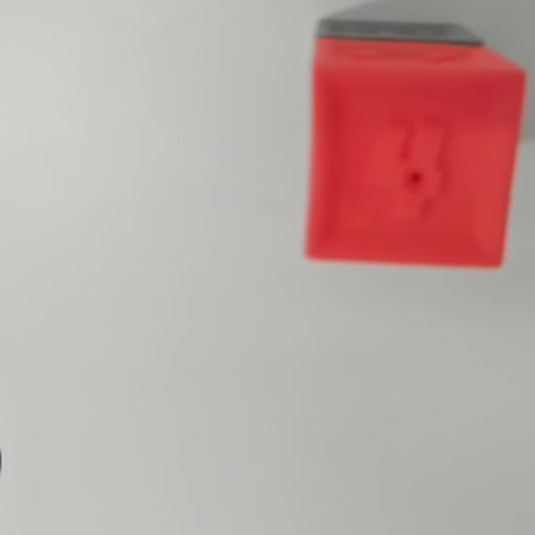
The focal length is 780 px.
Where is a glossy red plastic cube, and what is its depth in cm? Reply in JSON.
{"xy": [418, 117], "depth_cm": 20.1}
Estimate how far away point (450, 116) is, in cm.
20.1
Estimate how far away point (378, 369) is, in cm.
33.7
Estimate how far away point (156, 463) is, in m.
0.35
